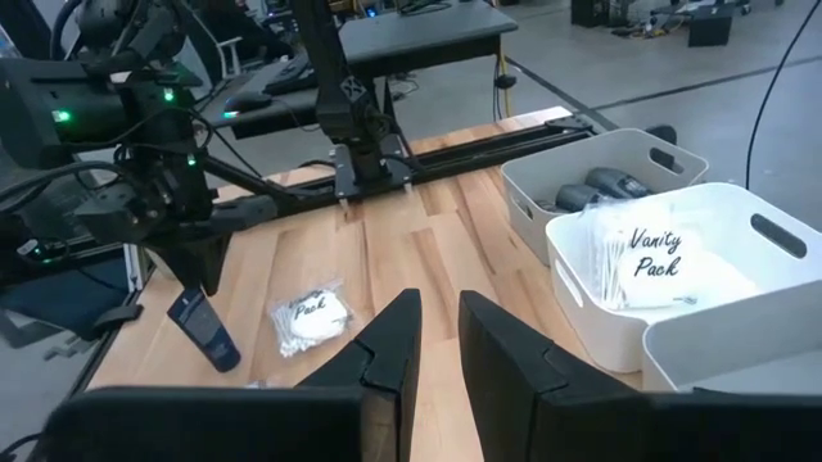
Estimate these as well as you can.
* **width (the white packet near (x=312, y=318)):** 8.1 centimetres
* **measured depth of the white packet near (x=312, y=318):** 44.7 centimetres
